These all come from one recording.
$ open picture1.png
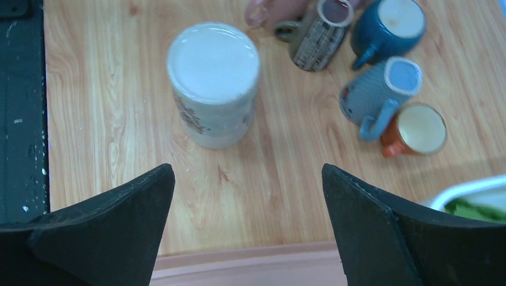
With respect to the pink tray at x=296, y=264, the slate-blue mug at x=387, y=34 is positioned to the right in the frame.
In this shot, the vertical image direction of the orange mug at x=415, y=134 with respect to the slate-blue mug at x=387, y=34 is down.
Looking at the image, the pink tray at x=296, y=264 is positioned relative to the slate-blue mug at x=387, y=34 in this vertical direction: down.
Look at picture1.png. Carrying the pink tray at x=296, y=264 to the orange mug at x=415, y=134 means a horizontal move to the right in the frame.
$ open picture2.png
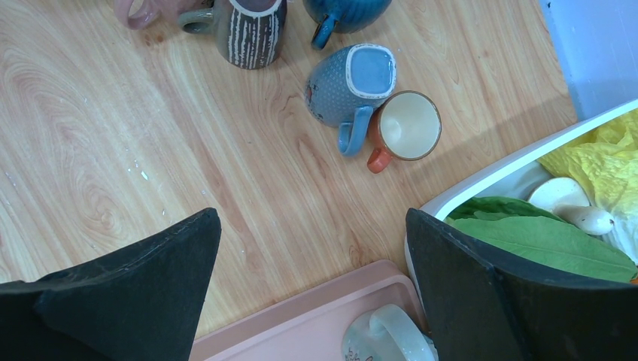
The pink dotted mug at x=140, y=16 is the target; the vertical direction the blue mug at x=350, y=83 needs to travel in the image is up.
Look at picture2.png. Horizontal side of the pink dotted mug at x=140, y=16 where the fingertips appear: right
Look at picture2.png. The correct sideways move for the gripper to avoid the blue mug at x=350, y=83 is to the left.
